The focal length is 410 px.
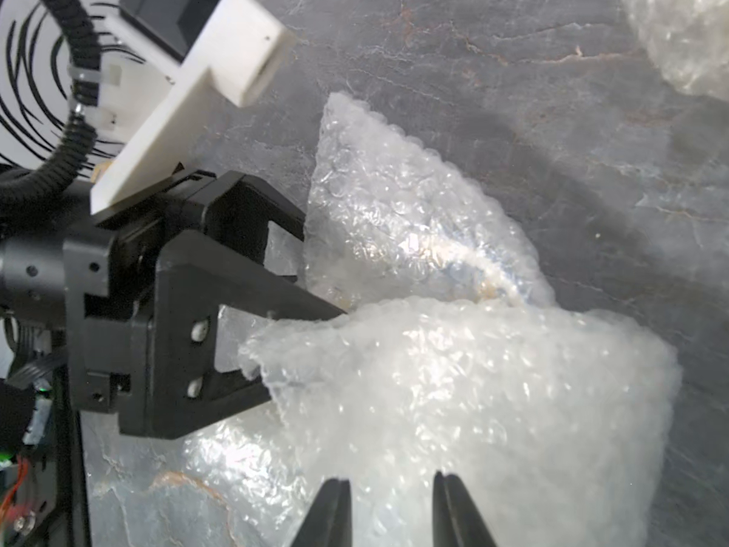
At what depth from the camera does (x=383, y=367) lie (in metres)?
0.14

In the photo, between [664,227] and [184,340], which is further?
[664,227]

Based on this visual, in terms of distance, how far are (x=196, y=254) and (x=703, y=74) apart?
0.18 meters

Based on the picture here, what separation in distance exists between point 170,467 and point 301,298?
0.20 meters

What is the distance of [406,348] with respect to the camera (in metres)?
0.14

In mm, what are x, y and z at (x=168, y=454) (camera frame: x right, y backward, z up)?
(-134, -293, -116)

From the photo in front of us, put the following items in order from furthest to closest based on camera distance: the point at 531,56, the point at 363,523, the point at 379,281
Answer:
1. the point at 531,56
2. the point at 379,281
3. the point at 363,523

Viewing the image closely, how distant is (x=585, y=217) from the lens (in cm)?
18.7

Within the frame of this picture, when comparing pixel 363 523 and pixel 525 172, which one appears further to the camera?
pixel 525 172

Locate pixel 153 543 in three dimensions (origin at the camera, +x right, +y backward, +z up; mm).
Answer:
(-132, -271, -159)

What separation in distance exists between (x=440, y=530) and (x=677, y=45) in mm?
161

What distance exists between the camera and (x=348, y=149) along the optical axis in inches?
7.79

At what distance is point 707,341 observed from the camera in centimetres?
14.7

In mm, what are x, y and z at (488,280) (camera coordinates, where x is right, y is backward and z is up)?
(50, -160, -3)

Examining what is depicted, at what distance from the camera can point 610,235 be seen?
0.585 feet

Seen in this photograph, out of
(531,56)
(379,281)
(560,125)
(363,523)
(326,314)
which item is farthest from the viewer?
(531,56)

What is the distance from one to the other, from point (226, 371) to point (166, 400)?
0.93 inches

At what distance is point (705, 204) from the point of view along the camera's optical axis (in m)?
0.16

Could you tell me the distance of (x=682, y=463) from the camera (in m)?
0.14

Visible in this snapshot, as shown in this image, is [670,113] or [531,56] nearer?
[670,113]

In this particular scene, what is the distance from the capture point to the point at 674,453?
5.62 inches

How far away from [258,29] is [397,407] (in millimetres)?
129

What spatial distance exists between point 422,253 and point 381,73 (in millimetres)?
189
